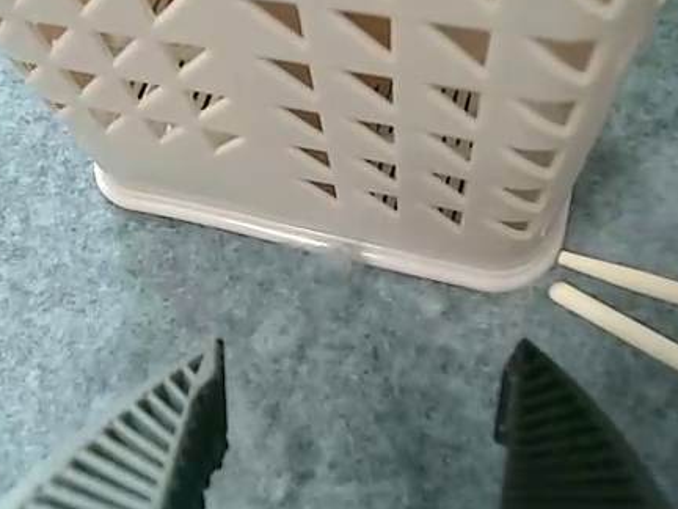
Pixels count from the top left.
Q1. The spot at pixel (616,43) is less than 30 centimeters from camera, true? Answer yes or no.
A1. Yes.

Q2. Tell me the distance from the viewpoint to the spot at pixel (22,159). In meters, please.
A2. 0.232 meters.

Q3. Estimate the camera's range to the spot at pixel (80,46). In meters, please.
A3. 0.144 meters.

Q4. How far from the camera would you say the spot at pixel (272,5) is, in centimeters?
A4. 11.8 centimeters.

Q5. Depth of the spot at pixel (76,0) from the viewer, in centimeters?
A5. 13.1 centimeters.

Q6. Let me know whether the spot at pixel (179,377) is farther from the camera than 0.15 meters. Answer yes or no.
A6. No.

